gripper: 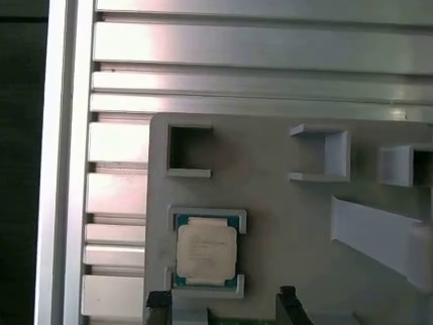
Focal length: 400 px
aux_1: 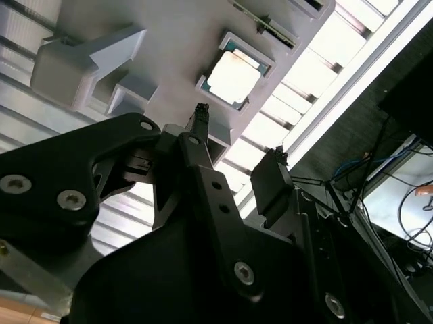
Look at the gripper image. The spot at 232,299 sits 30.9 cm from the camera.
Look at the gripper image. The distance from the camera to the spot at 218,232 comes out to 29.4 cm.
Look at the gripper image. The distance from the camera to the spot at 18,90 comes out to 116.2 cm.
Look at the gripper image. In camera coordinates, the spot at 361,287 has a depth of 31.4 cm.
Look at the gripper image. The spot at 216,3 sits 31.5 cm from the camera.
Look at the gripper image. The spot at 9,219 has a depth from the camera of 115.1 cm.
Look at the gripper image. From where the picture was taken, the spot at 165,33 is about 31.4 cm away.
